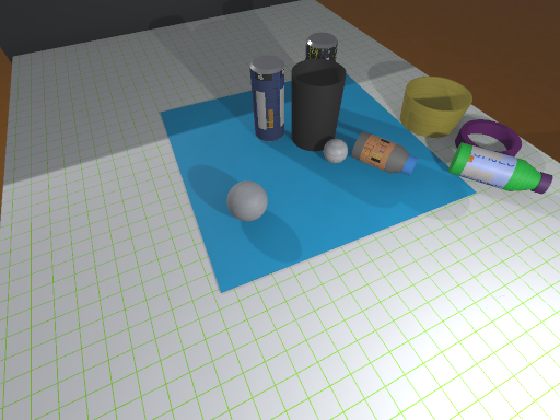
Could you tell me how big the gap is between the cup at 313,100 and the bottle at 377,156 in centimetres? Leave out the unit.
4.6
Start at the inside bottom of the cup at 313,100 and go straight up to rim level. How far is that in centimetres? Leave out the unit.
11.6
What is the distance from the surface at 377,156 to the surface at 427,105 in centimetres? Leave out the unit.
22.9
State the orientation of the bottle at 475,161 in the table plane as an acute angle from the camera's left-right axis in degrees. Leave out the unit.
27
